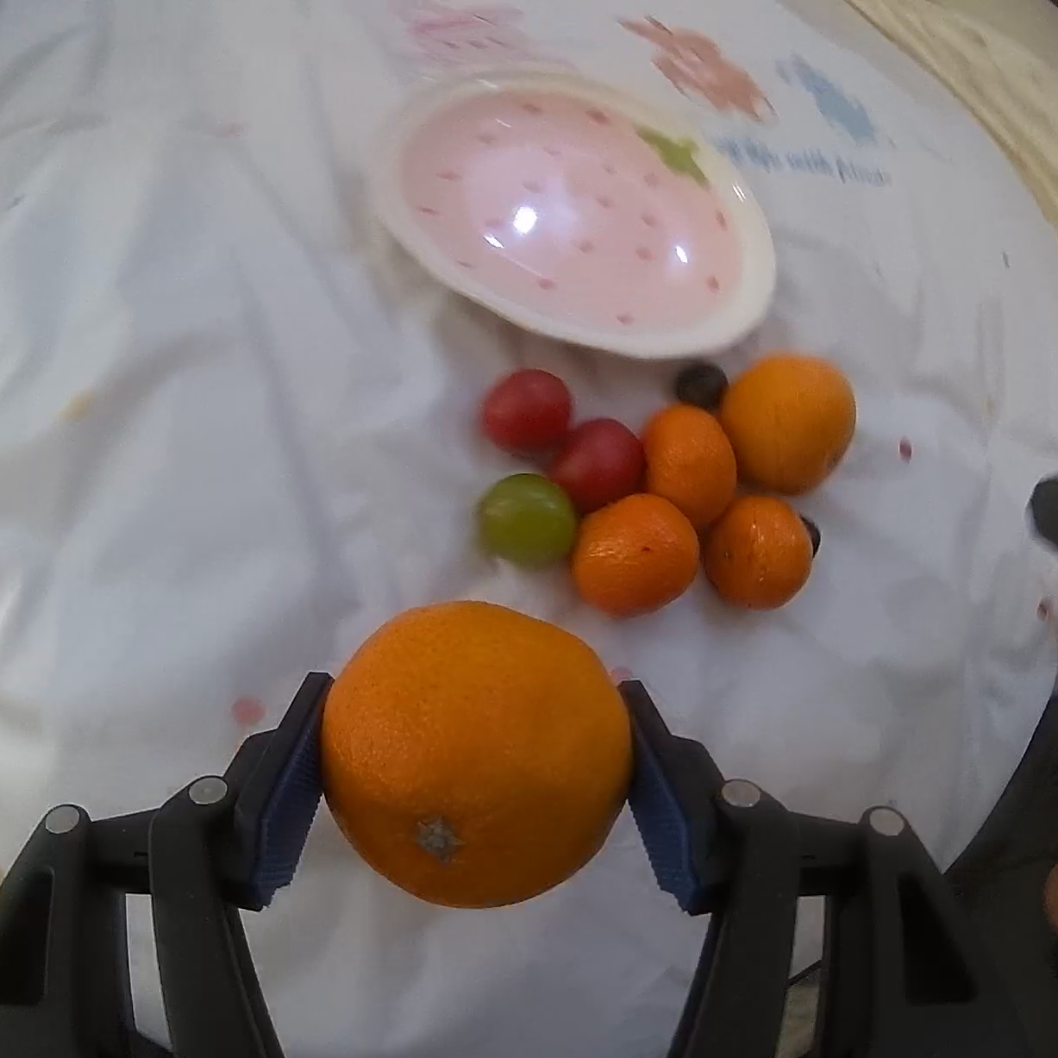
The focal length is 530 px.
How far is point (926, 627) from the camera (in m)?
0.208
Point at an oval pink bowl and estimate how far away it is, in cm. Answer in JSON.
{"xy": [753, 298], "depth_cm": 21.6}
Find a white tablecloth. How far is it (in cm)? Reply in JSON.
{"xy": [126, 432], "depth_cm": 17.2}
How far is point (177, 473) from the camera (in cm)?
17.6
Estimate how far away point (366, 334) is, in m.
0.200
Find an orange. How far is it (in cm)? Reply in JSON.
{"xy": [477, 753], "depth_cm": 8.0}
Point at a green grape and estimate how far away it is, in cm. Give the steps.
Location: (527, 520)
Edges: (477, 504), (575, 537)
Size in pixels = sqrt((575 - 477)^2 + (537 - 504)^2) = 103 px
Physical size ≈ 3.6 cm
Distance = focal length * physical size / size in pixels = 530 * 3.6 / 103 = 18.5 cm
